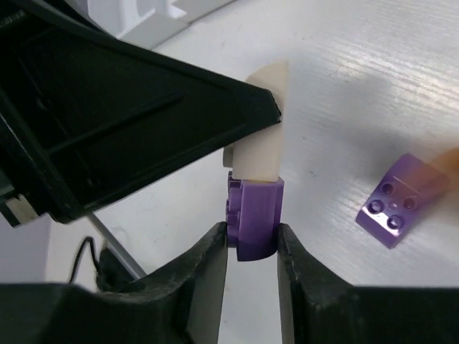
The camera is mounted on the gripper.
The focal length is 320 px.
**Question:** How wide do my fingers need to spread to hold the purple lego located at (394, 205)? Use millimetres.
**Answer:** 32 mm.

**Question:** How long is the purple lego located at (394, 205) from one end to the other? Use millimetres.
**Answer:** 59 mm.

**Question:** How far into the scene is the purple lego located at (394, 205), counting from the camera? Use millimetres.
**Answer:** 205 mm.

